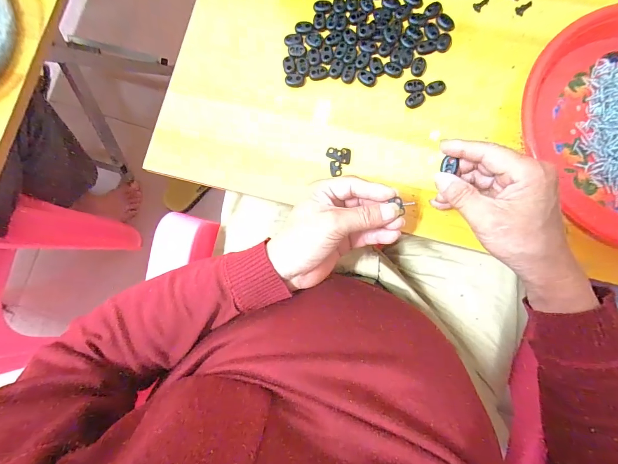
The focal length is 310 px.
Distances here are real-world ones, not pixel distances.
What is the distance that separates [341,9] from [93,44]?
93.1cm

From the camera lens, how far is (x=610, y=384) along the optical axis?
24.8cm

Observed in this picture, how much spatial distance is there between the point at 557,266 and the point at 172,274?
0.341 metres

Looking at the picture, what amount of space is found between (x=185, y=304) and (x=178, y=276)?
0.113 ft

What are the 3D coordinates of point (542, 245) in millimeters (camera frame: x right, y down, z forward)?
(183, 10, 240)

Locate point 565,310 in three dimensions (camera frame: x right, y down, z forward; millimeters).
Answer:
(213, 65, 254)

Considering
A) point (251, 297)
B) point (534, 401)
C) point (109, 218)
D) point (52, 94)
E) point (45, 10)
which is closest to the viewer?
point (251, 297)

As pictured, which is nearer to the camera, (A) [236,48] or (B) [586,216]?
(B) [586,216]

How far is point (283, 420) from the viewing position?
20.6 centimetres

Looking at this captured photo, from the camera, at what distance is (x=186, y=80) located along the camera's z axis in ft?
1.287

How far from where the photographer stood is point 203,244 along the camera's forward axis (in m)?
0.370

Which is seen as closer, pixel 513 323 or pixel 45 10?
pixel 513 323

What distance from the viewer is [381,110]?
35.5cm

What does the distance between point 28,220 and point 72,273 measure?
0.517 metres

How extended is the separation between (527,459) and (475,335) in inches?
4.88

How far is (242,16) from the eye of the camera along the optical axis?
0.456 m

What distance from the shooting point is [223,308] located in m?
0.281

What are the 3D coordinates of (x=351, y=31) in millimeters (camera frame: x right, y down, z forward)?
(50, -234, 356)

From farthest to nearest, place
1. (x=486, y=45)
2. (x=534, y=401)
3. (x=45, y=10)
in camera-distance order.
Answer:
(x=45, y=10), (x=486, y=45), (x=534, y=401)

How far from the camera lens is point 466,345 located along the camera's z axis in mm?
357

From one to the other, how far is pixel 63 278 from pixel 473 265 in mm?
1194

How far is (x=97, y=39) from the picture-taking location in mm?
985

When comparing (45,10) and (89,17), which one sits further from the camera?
(89,17)
